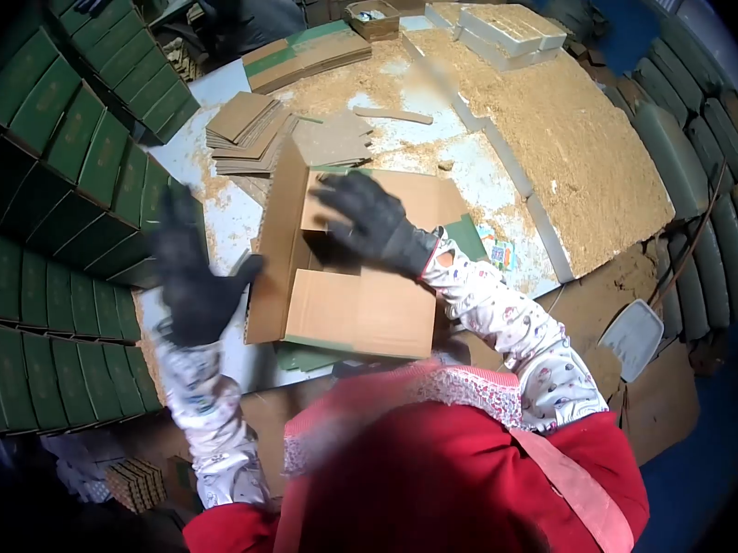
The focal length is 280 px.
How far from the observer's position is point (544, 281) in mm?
620

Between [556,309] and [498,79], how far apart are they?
4.252ft

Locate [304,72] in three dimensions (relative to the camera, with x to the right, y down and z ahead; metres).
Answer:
(-0.211, -0.671, 0.742)

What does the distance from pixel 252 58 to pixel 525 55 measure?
982 mm

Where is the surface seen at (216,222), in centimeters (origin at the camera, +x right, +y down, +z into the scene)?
(-42.0, -14.6, 69.0)

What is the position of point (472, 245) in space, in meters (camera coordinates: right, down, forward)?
(0.213, -0.063, 0.554)

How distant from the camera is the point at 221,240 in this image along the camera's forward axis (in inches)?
26.71

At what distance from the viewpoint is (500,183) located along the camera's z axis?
2.217 ft

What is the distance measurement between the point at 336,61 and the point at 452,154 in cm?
51.8

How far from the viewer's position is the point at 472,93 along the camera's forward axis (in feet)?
2.144

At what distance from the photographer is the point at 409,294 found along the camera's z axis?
354mm

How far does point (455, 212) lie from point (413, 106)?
16.38 inches

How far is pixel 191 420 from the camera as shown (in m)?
0.225

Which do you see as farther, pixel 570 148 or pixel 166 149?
pixel 166 149

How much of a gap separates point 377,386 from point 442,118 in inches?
29.34

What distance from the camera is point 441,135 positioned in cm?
70.5

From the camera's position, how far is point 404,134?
71.0 centimetres

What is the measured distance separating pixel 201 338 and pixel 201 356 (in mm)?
17

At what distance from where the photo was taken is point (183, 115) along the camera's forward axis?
0.737 m
